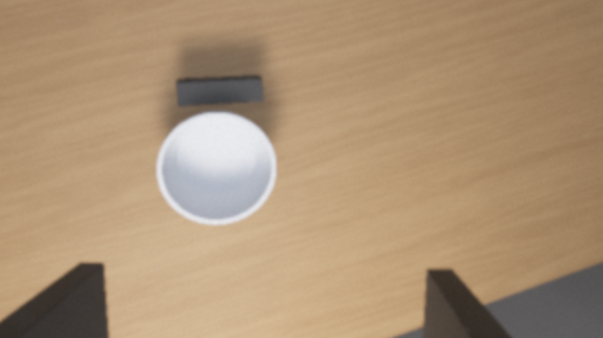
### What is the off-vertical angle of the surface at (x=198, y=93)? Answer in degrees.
~90°

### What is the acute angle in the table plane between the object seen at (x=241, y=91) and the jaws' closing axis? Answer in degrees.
~2°

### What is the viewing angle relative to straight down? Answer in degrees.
~22°

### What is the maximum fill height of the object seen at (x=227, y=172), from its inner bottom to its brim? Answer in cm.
~4.1 cm

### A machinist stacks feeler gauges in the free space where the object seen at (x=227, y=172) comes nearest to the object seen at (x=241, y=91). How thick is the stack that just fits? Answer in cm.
~0.6 cm

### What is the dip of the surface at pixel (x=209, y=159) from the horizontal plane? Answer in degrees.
~0°

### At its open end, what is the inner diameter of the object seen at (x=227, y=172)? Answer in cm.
~9.5 cm

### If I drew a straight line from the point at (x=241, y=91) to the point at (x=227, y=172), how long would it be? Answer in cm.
~8.8 cm

